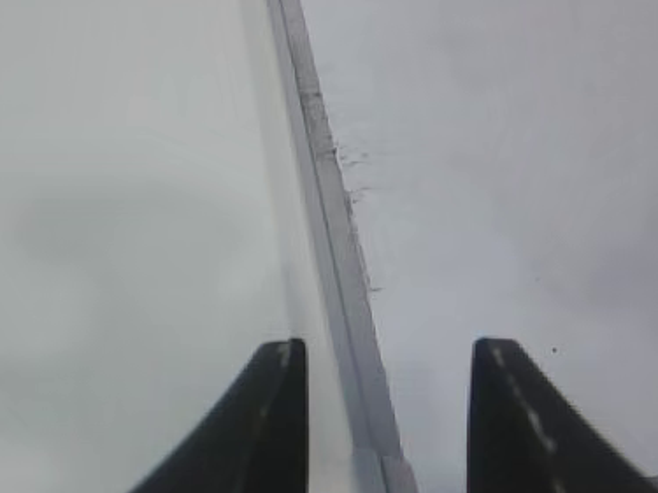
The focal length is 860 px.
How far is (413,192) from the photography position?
0.389 meters

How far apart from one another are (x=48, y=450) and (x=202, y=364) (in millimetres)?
63

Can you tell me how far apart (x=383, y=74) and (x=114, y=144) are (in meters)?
0.136

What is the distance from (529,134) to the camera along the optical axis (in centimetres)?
40.3

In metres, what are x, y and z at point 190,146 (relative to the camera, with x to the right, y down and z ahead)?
(-0.067, -0.048, 0.417)

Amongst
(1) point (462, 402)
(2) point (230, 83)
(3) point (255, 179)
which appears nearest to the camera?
(1) point (462, 402)

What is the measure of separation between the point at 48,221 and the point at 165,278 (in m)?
0.065

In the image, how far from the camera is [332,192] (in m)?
0.392

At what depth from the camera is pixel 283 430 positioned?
97 millimetres

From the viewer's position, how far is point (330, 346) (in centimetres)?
35.2

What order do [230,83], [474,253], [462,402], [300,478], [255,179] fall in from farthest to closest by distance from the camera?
[230,83]
[255,179]
[474,253]
[462,402]
[300,478]

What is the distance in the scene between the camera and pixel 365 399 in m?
0.333

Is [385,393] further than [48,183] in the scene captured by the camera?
No

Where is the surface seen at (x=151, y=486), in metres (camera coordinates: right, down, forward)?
(-0.016, 0.022, 0.084)

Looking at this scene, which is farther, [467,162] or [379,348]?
[467,162]

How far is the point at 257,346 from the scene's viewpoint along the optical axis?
35.5 centimetres

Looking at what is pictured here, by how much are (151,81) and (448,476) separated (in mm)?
248

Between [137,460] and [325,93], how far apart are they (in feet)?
0.634

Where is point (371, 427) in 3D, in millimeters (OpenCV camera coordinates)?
(16, 67, 327)

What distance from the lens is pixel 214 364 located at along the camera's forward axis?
352 mm

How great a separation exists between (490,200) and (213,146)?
5.32 inches

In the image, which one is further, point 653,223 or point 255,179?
point 255,179

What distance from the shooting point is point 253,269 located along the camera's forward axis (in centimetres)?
37.6
